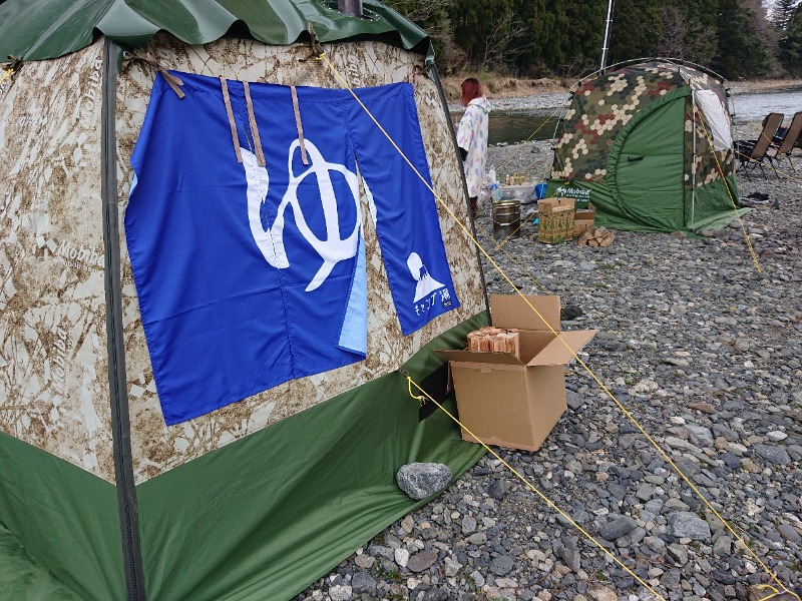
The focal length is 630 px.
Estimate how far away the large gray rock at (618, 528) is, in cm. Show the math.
Opposite edges: (600, 535), (634, 520)
Real span ≈ 19.5 cm
Span in the image = sqrt((634 - 600)^2 + (535 - 520)^2) = 37 px
Depth = focal length * real span / span in the image = 630 * 19.5 / 37 = 332.0 cm
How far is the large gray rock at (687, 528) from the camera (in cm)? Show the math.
Opposite edges: (668, 524), (709, 528)
Real span ≈ 22.2 cm
Span in the image = sqrt((709 - 668)^2 + (528 - 524)^2) = 41 px
Depth = focal length * real span / span in the image = 630 * 22.2 / 41 = 341.1 cm
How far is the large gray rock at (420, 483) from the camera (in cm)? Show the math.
Opposite edges: (395, 478), (452, 478)
Real span ≈ 33.3 cm
Span in the image = 452 - 395 = 57 px
Depth = focal length * real span / span in the image = 630 * 33.3 / 57 = 368.1 cm
